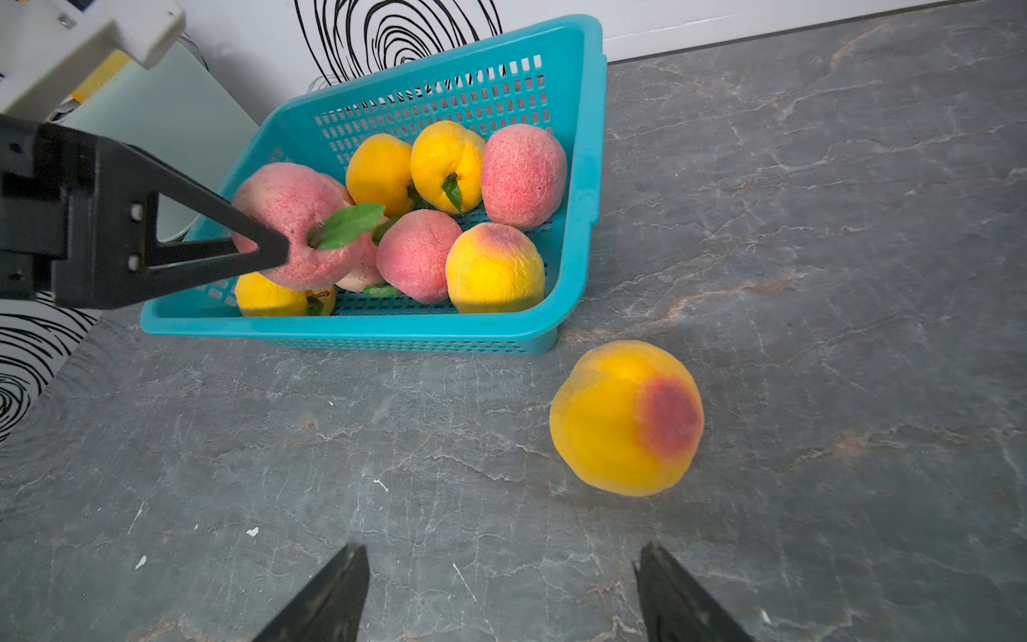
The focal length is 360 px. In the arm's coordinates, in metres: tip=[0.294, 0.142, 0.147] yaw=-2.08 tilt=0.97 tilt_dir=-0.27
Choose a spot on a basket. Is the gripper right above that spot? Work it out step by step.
Basket: at (345, 327)
Going straight down, the gripper lands at: (583, 518)
Error right in the picture ≈ -0.112 m
Error up in the picture ≈ 0.091 m
Picture right, in the arm's axes = (cos(yaw), sin(yaw)) = (cos(-2.08), sin(-2.08)) = (-0.487, -0.873)
Picture up, in the arm's axes = (-sin(yaw), cos(yaw)) = (0.873, -0.487)
Move = error right × picture right + error up × picture up = -0.112 × (-0.487, -0.873) + 0.091 × (0.873, -0.487) = (0.134, 0.053) m
New position = tip + move = (0.294, 0.142) + (0.134, 0.053) = (0.428, 0.195) m
Distance to move = √(0.134² + 0.053²) = 0.144 m
Lined up (within 0.02 m)? 0.144 ≥ 0.02, so no
